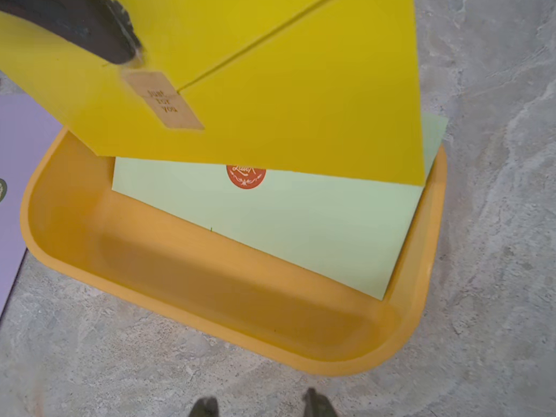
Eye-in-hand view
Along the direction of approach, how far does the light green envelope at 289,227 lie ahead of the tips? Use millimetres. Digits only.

153

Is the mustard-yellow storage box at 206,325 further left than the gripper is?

yes

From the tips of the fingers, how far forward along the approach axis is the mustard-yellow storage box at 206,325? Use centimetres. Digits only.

8.3

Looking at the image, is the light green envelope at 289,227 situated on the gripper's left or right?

right

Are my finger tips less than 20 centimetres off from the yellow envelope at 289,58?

yes

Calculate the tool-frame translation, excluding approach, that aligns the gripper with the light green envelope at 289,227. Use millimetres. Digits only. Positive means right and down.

[19, 36]

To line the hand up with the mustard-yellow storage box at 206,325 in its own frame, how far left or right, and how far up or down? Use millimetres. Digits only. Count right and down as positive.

[-30, 52]

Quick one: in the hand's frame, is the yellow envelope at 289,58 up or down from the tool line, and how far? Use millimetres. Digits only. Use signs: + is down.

-73

